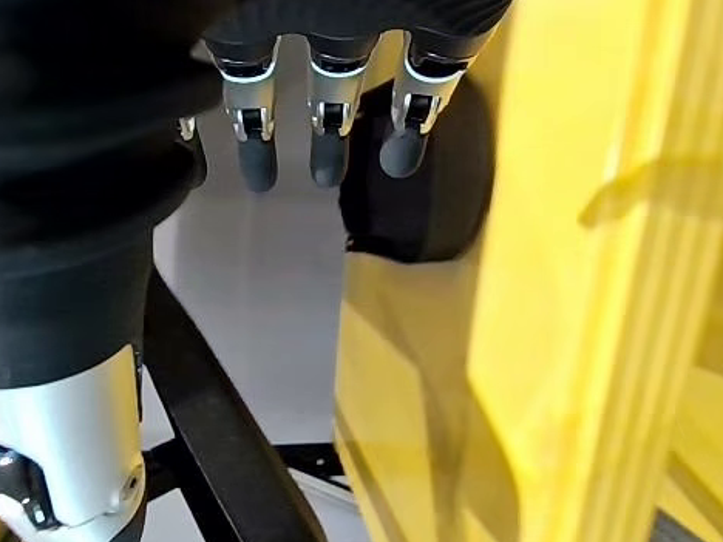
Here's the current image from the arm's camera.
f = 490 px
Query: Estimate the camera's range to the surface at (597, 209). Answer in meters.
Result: 0.227
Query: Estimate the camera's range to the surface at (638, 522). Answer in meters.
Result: 0.250
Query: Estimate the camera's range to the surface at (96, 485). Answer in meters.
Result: 0.081
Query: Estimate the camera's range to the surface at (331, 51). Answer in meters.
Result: 0.135
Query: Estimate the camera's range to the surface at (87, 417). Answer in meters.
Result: 0.071
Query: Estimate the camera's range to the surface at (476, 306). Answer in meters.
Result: 0.327
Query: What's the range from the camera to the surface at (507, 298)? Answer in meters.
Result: 0.295
